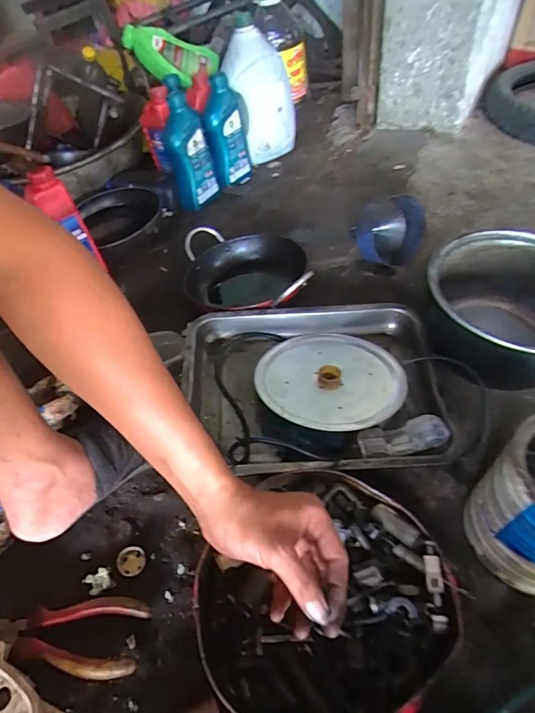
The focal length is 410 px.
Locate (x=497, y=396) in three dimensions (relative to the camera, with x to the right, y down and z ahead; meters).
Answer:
(0.324, 0.056, 0.577)

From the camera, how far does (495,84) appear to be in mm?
1094

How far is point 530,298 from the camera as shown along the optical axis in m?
0.668

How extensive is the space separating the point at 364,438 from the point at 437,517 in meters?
0.123

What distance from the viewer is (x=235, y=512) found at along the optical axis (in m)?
0.362

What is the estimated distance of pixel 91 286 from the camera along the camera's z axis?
32.1 cm

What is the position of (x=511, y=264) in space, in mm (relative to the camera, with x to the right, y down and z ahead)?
(375, -142, 629)

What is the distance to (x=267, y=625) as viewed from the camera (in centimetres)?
42.4

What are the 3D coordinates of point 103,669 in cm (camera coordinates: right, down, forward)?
(-16.3, 31.2, 40.7)

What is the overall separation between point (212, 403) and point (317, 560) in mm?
267

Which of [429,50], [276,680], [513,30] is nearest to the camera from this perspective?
[276,680]

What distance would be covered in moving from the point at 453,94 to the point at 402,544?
1034mm

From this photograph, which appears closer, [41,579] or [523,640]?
[523,640]

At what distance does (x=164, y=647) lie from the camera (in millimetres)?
433

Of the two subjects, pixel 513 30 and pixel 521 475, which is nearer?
pixel 521 475

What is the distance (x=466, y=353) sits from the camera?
24.07 inches

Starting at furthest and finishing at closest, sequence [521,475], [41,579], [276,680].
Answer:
[41,579] > [276,680] > [521,475]

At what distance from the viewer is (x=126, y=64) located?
1292 millimetres

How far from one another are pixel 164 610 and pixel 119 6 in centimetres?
189.7

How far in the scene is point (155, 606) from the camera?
0.461 m

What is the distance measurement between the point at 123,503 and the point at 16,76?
1224 mm

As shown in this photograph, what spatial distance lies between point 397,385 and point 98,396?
0.375 m

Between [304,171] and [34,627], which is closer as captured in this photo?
[34,627]
